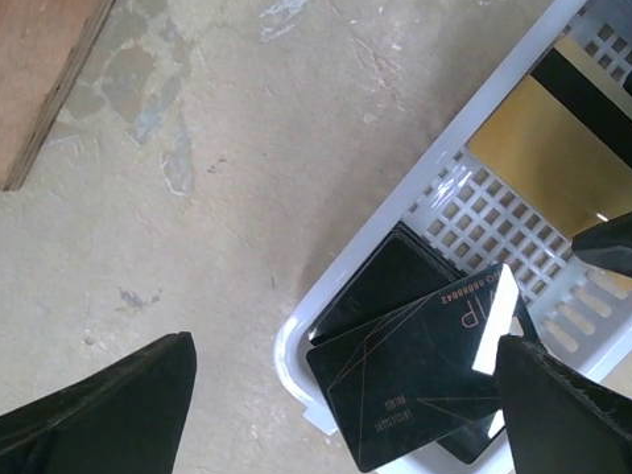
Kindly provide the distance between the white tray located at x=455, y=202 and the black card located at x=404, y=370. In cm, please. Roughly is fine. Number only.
7
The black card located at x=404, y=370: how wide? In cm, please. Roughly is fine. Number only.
5
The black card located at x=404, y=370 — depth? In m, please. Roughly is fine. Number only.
0.22
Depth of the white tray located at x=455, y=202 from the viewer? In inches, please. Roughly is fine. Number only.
10
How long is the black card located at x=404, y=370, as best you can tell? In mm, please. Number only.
84
